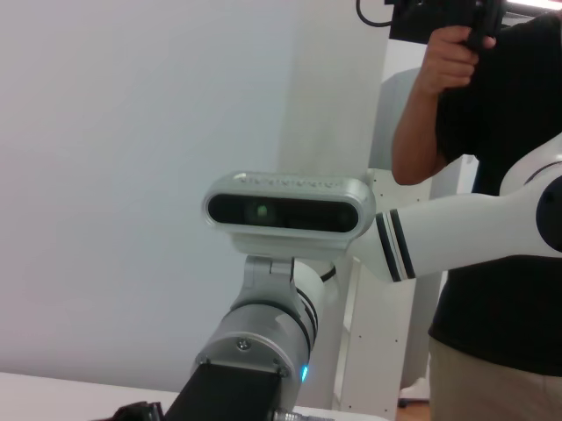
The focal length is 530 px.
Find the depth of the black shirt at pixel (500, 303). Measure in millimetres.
Roughly 760mm
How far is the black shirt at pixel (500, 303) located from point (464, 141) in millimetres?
Roughly 242mm
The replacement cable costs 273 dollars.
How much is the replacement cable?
273 dollars
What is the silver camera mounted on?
The robot arm
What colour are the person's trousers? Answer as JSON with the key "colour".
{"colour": "beige"}
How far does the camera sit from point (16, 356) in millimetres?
Roughly 718mm
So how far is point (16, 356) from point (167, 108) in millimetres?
Roughly 387mm
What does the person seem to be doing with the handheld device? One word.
Holding
